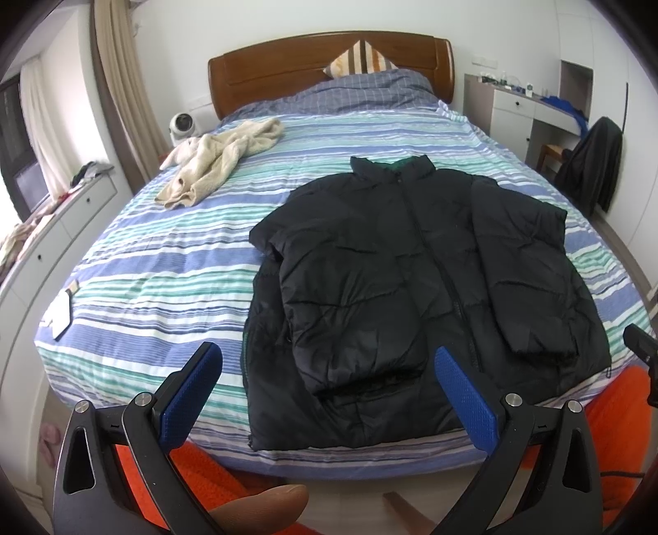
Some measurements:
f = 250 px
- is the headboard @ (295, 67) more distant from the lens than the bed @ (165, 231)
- yep
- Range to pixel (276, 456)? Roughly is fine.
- The camera depth at pixel (276, 456) is 23 cm.
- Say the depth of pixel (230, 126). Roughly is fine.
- Looking through the camera, pixel (230, 126) is about 123 cm away.
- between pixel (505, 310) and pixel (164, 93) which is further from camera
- Between pixel (505, 310) and pixel (164, 93), the one lying at greater depth is pixel (164, 93).
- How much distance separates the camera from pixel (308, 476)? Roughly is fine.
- The distance from the camera to pixel (308, 476) is 25 cm.
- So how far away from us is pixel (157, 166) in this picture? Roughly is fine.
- As far as I can tell, pixel (157, 166) is 167 cm from the camera.
